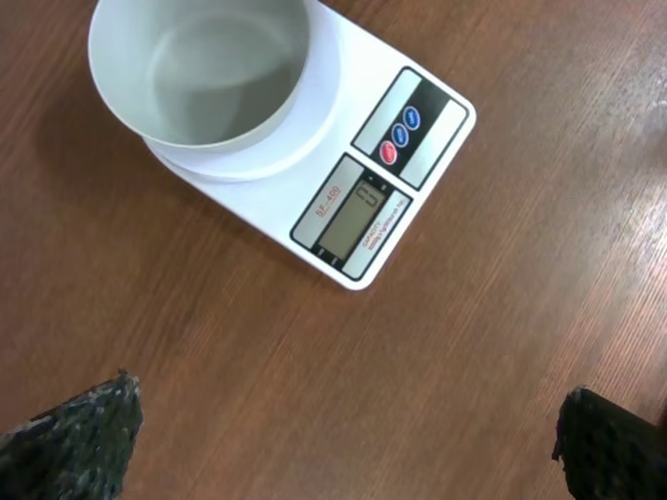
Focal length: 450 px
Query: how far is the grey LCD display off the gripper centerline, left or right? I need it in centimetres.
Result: 0.7 cm to the right
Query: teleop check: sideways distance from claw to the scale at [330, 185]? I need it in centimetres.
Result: 1.7 cm to the left
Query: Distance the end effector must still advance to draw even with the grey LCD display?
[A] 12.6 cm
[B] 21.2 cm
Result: [B]
